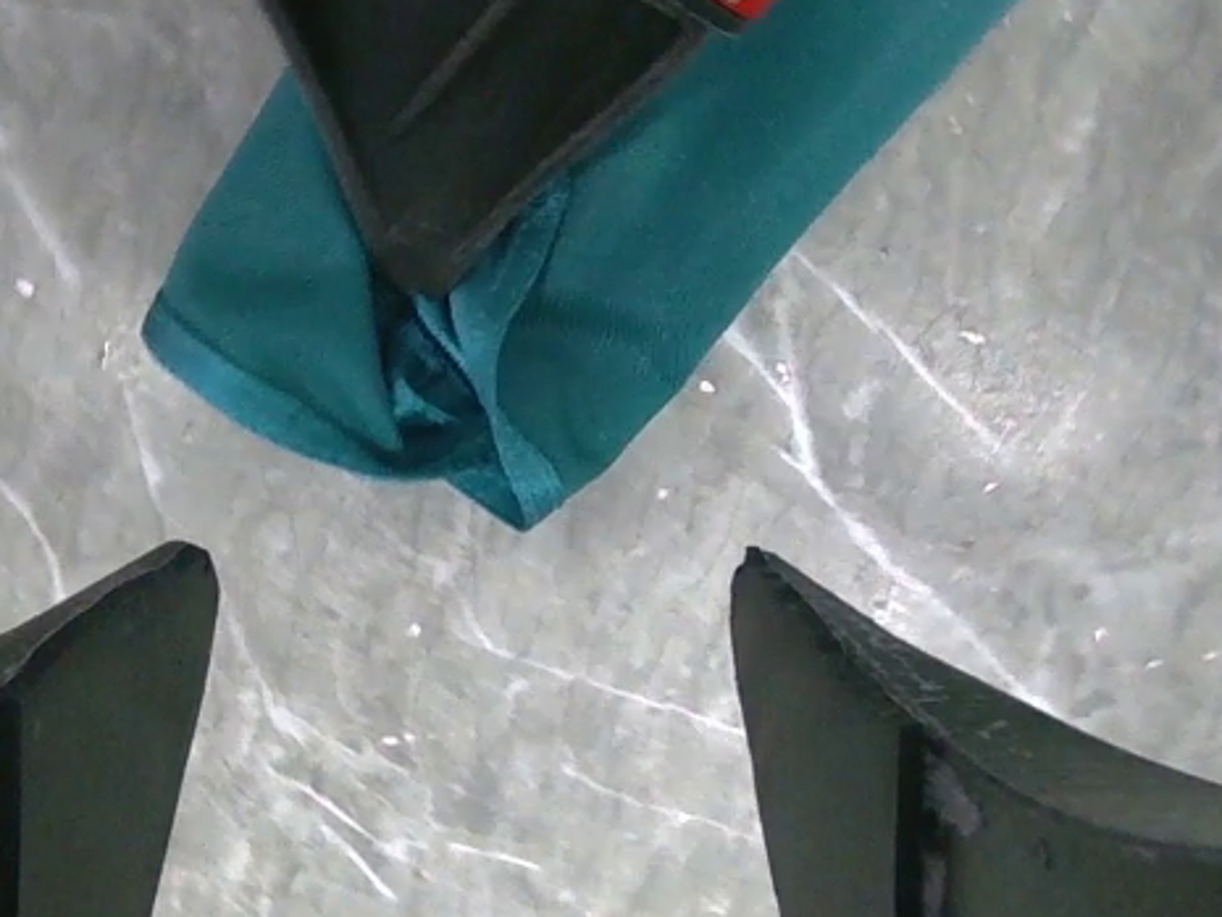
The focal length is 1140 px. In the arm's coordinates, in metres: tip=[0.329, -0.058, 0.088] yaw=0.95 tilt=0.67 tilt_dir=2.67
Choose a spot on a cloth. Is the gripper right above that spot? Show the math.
Cloth: pixel (482, 390)
Going straight down, the gripper lands at: (517, 460)
Gap right in the picture ≈ -0.007 m
Gap up in the picture ≈ 0.013 m
Picture right, in the arm's axes = (cos(yaw), sin(yaw)) = (cos(0.95), sin(0.95)) = (0.582, 0.813)
Picture up, in the arm's axes = (-sin(yaw), cos(yaw)) = (-0.813, 0.582)
Move = gap right × picture right + gap up × picture up = -0.007 × (0.582, 0.813) + 0.013 × (-0.813, 0.582) = (-0.015, 0.002) m
New position = tip + move = (0.329, -0.058) + (-0.015, 0.002) = (0.314, -0.056) m
Length of the move = √((-0.015)² + 0.002²) = 0.015 m
Lined up (within 0.02 m)? 0.015 < 0.02, so yes
